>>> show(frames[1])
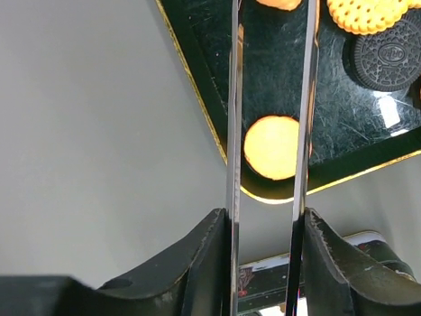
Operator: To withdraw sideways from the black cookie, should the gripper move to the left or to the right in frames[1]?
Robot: Left
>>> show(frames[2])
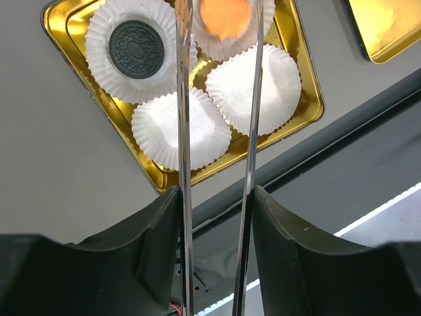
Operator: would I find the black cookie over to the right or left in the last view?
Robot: Left
